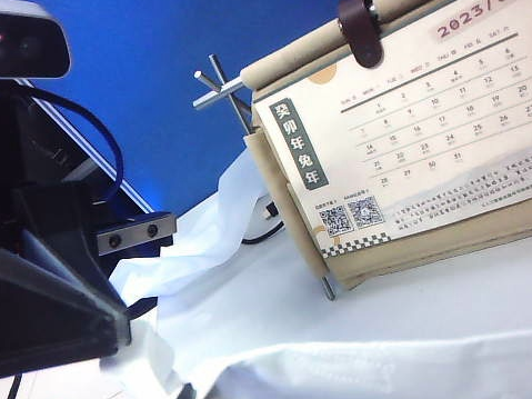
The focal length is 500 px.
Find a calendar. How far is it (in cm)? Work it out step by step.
Pixel: (464, 128)
Edges: (390, 32), (472, 216)
Size in pixels = √((472 − 390)² + (216 − 32)²) = 201 px
Actual size ≈ 11.2 cm
Distance = focal length × actual size ÷ size in pixels = 500 × 11.2 ÷ 201 = 27.9 cm
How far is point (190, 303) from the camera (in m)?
0.45
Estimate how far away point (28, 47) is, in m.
0.18
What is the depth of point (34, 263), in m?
0.16
